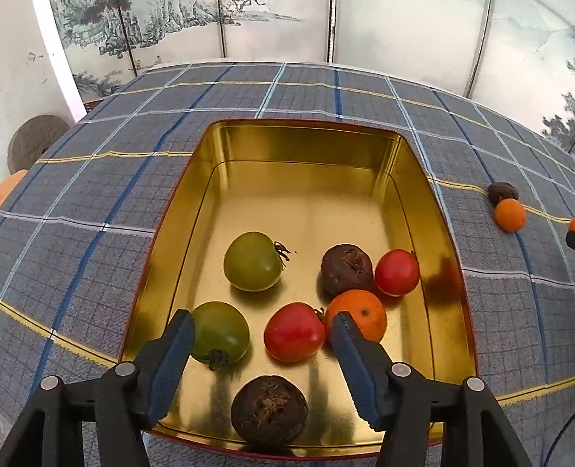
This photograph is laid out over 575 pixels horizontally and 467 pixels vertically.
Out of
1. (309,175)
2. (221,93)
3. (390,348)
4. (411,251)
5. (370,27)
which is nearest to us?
(390,348)

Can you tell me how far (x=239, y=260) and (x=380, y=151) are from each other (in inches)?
6.63

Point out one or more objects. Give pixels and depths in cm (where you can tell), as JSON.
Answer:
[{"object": "orange", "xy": [510, 215]}, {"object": "gold tin", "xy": [305, 152], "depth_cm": 24.9}, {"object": "cable", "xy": [561, 431]}, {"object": "painted folding screen", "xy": [261, 1]}]

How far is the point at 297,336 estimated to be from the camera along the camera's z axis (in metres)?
0.135

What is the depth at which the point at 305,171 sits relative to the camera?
25.2cm

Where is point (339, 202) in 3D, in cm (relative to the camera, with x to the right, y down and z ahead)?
(4.5, -2.6, 23.0)

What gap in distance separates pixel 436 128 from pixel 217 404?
16.48 inches

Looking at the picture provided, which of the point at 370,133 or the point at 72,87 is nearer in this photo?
the point at 370,133

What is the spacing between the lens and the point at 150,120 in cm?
32.7

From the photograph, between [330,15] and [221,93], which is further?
[330,15]

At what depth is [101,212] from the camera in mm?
219

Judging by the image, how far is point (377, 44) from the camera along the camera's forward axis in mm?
675

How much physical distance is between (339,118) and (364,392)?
32.5 centimetres

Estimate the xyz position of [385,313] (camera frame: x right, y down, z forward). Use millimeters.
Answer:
(57, 45, 145)

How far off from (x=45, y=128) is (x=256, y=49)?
1182 millimetres

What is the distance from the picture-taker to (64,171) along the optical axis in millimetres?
263

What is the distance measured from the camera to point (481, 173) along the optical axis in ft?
0.918

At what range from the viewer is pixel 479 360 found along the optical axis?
5.74 inches
